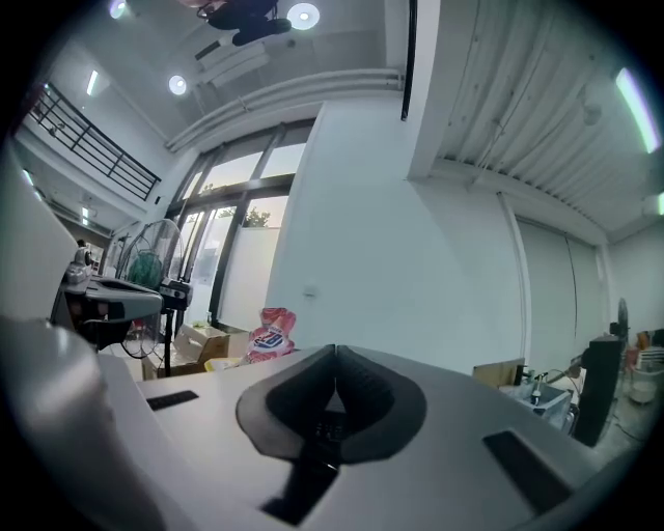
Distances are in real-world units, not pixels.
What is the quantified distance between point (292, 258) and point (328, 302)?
0.492 m

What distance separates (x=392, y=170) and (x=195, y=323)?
2.679 meters

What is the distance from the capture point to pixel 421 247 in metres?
1.201

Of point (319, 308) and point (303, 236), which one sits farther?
point (303, 236)

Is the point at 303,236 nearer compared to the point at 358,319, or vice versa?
the point at 358,319

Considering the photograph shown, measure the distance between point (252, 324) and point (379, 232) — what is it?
1.621 metres

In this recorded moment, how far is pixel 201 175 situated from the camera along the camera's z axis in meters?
2.529

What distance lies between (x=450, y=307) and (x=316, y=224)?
1.322 metres

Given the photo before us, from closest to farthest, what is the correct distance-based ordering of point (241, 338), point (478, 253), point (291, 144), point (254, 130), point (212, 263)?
point (478, 253) → point (241, 338) → point (212, 263) → point (291, 144) → point (254, 130)

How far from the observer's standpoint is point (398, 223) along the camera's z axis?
1.284 meters

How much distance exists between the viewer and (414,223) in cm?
126.5

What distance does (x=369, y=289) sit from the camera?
117.3 centimetres

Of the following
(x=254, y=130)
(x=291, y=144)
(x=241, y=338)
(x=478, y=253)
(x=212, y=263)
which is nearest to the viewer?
(x=478, y=253)

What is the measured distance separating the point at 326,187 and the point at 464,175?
148.6cm

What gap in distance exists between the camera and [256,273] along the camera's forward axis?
1733 mm

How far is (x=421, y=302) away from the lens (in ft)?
3.583

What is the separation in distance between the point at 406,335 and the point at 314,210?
132.7cm

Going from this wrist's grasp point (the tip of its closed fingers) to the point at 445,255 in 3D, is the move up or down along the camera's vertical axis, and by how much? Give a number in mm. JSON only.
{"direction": "up", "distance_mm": 153}

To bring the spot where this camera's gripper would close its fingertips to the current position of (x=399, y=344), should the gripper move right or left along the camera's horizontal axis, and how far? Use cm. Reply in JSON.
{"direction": "right", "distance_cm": 48.1}

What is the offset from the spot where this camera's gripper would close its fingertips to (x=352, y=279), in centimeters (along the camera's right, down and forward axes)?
(14.0, 4.0, 110.6)

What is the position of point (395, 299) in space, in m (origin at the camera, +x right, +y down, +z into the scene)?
(0.456, 0.238, 1.127)

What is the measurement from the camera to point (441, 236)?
1.202 meters

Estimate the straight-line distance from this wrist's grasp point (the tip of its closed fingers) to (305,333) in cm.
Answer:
116.3

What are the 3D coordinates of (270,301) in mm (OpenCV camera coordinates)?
(-548, 285, 1256)

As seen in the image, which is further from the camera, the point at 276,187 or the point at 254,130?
the point at 254,130

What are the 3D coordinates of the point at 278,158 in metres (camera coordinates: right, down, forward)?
(-0.949, -1.840, 2.241)

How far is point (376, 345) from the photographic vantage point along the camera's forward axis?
1060 mm
